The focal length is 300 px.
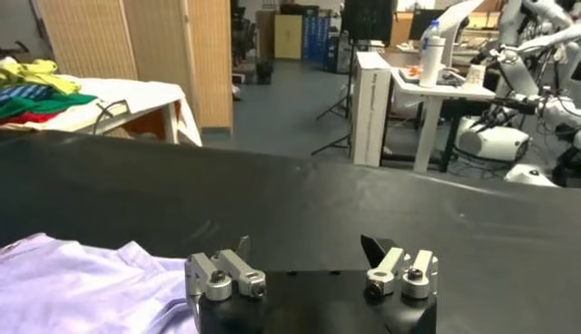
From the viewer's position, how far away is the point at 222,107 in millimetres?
2725

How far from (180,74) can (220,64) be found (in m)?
0.44

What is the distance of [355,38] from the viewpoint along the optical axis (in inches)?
78.89

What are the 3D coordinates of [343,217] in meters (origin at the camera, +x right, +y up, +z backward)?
(0.077, -0.068, -0.450)

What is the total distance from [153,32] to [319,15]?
5207mm

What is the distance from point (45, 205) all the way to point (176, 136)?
88.7 cm

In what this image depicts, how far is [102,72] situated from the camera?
2210 millimetres

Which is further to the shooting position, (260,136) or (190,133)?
(260,136)

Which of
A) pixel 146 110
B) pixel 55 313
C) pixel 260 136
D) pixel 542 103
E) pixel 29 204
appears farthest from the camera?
pixel 260 136

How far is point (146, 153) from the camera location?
63.5 cm

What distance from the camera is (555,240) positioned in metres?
0.41

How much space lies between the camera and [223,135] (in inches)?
113.86

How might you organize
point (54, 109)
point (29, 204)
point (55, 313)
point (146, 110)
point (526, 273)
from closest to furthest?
point (55, 313)
point (526, 273)
point (29, 204)
point (54, 109)
point (146, 110)

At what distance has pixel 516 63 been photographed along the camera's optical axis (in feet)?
6.99

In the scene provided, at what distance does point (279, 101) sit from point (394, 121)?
1.51 m

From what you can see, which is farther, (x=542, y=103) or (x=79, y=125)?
(x=542, y=103)

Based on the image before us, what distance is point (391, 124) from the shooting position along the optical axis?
3.25 m

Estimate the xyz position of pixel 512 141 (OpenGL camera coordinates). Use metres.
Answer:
(1.750, 0.244, -2.356)

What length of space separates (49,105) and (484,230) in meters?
1.06

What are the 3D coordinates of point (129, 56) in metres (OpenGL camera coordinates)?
(-1.221, 0.861, -2.220)

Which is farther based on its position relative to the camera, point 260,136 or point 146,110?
point 260,136

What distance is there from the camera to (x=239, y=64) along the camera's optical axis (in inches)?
205.02

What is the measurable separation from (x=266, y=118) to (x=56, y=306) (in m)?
3.17
